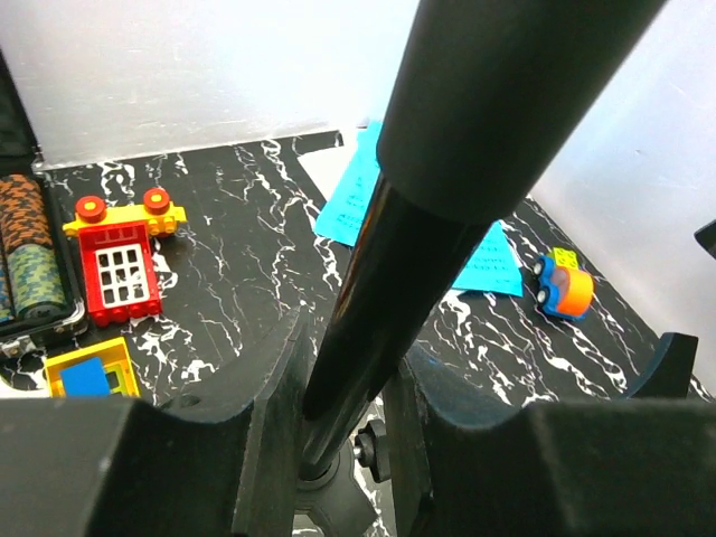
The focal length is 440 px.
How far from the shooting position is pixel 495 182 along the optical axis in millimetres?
62

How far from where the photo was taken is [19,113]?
0.45 metres

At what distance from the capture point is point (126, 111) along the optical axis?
0.53 metres

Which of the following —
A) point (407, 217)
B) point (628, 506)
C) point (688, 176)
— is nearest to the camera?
point (628, 506)

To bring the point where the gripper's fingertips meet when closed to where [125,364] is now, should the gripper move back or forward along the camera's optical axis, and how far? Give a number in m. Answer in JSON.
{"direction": "forward", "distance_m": 0.259}

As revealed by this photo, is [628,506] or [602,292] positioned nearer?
[628,506]

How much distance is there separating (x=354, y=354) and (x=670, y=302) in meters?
0.67

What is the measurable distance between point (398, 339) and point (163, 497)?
7.0 centimetres

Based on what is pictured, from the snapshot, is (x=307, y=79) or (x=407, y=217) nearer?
(x=407, y=217)

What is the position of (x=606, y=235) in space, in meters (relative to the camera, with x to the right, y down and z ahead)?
(0.388, -0.055, 0.655)

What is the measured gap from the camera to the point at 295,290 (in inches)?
20.24

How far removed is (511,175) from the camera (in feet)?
0.20

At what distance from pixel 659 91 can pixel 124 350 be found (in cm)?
69.7

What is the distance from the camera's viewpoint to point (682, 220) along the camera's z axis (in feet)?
1.85

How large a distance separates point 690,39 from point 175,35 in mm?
608

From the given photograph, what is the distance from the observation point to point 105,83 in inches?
19.56

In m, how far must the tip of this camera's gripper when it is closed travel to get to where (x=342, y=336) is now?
0.05

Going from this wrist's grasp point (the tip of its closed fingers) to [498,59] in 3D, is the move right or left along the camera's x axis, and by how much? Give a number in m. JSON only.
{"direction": "right", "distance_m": 0.019}

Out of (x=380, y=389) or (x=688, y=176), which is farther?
(x=688, y=176)

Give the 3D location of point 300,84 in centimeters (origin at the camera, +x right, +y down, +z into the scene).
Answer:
(-7.0, -26.8, 62.3)

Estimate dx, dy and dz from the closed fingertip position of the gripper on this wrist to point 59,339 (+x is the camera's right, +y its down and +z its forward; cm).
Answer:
(-27.2, 4.5, 26.0)

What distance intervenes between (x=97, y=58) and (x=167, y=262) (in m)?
0.23

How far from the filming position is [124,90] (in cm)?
51.3

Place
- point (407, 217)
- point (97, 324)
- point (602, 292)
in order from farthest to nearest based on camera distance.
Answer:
point (602, 292)
point (97, 324)
point (407, 217)

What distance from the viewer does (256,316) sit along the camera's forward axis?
482 millimetres

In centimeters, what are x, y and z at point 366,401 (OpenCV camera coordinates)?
(0.4, 3.4, 11.6)

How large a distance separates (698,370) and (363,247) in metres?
0.69
